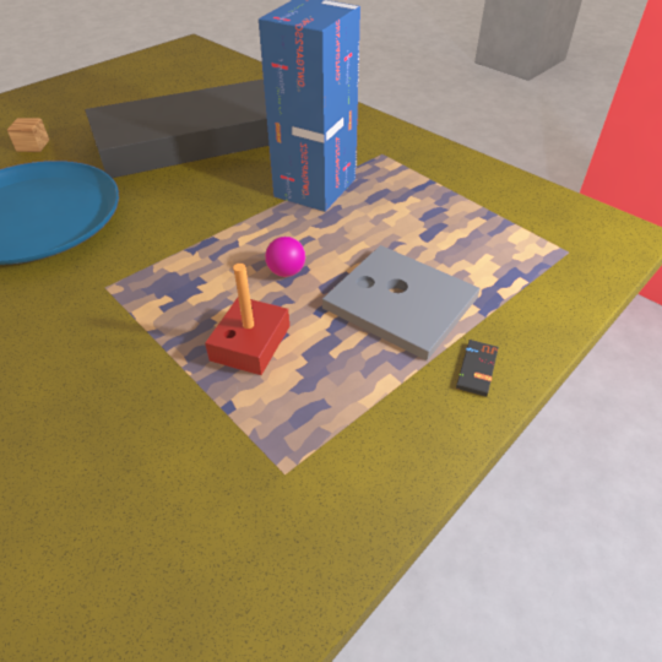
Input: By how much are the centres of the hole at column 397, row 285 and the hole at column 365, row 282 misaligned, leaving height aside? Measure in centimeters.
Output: 3.1
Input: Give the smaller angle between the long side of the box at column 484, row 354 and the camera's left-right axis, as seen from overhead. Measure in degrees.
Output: 69
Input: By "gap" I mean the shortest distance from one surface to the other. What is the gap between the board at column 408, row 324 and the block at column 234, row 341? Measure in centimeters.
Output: 3.8
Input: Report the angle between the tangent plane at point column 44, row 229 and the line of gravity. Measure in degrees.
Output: 90
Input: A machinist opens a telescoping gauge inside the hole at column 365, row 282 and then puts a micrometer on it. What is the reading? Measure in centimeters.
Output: 1.8
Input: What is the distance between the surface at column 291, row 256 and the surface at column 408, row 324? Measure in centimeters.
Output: 13.1
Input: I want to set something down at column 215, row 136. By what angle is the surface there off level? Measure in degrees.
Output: 90
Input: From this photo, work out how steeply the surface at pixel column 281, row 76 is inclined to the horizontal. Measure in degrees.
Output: 90
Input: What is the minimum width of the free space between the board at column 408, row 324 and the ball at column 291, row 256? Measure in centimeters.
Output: 4.2
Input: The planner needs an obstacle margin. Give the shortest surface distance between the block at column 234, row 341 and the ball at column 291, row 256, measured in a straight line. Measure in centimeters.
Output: 5.0
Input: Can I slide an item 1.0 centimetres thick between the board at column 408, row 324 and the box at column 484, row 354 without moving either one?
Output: Yes
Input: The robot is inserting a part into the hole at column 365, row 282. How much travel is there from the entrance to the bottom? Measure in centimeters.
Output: 0.6
